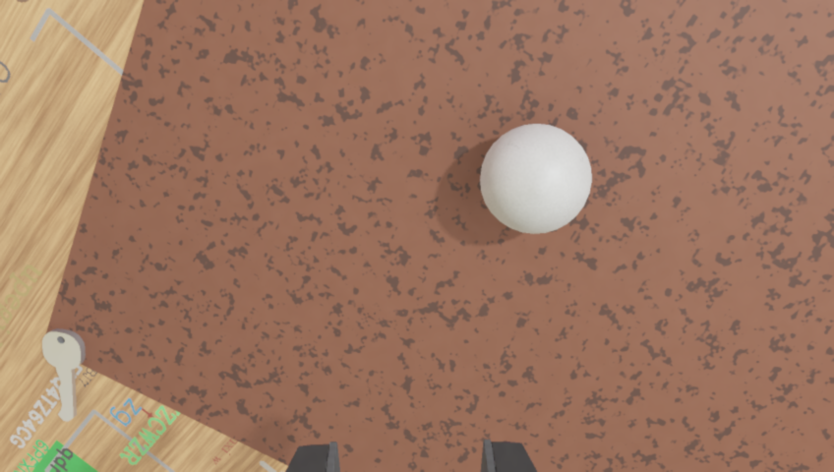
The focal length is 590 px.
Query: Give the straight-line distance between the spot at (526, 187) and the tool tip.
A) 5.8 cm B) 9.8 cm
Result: B) 9.8 cm
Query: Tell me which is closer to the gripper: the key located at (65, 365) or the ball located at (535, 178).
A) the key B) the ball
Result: B) the ball
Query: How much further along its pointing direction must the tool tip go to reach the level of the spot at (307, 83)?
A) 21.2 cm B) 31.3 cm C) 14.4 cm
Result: C) 14.4 cm
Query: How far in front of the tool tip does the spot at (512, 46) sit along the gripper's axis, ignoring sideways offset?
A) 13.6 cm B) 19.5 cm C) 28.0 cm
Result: A) 13.6 cm
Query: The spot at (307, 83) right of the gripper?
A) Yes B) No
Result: B) No
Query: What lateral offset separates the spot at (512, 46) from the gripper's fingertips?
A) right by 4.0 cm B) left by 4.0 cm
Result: A) right by 4.0 cm
